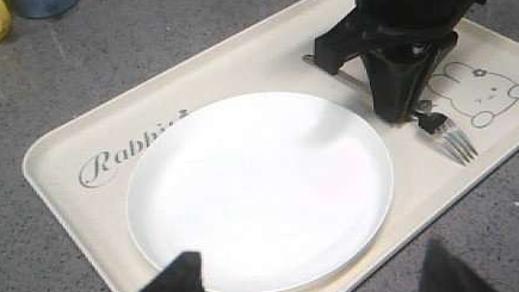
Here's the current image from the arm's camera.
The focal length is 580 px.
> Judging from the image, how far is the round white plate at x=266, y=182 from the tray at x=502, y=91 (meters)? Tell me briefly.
Somewhere around 0.208 meters.
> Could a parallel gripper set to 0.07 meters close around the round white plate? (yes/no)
no
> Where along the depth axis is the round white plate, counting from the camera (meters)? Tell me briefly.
Estimated at 0.419 meters.
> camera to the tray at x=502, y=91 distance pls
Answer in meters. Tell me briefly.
0.476 meters from the camera.
